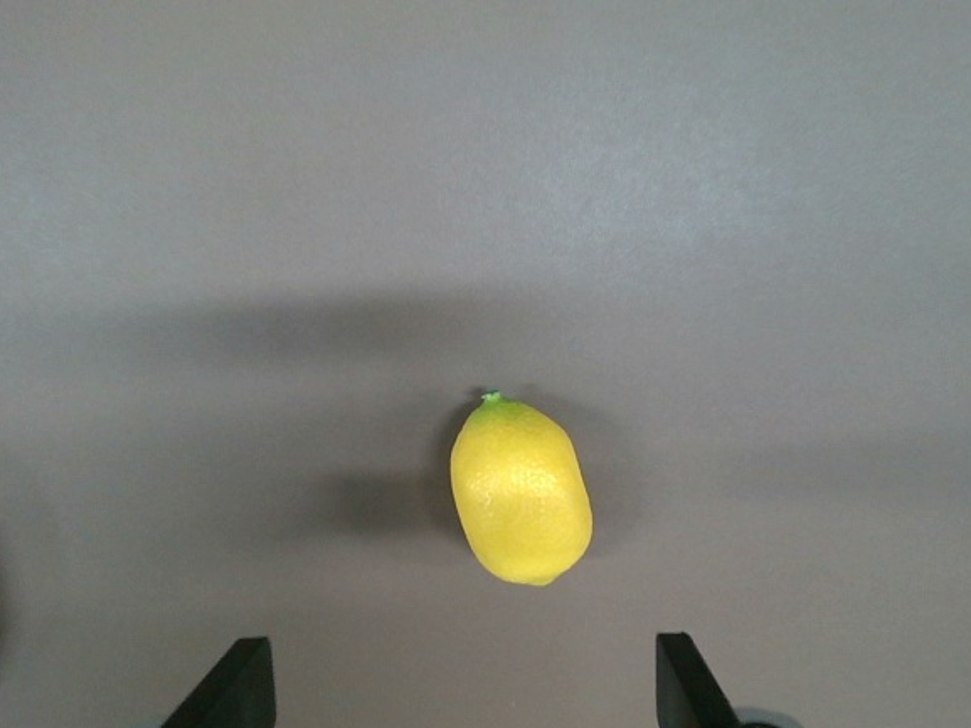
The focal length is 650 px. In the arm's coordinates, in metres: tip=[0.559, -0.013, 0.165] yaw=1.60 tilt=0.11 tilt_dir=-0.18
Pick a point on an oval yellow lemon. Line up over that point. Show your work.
Oval yellow lemon: at (520, 488)
Spot straight below the gripper: (486, 486)
Gap right in the image ≈ 0.014 m
Gap up in the image ≈ 0.000 m
Image right, in the arm's axes = (cos(yaw), sin(yaw)) = (cos(1.60), sin(1.60)) = (-0.029, 1.000)
Image up, in the arm's axes = (-sin(yaw), cos(yaw)) = (-1.000, -0.029)
Move = gap right * image right + gap up * image up = 0.014 * (-0.029, 1.000) + 0.000 * (-1.000, -0.029) = (0.000, 0.014) m
Goal = tip + move = (0.559, -0.013) + (0.000, 0.014) = (0.559, 0.001) m
Distance to move = sqrt(0.000^2 + 0.014^2) = 0.014 m
Lined up before the move (within 0.02 m)? 0.014 < 0.02, so yes
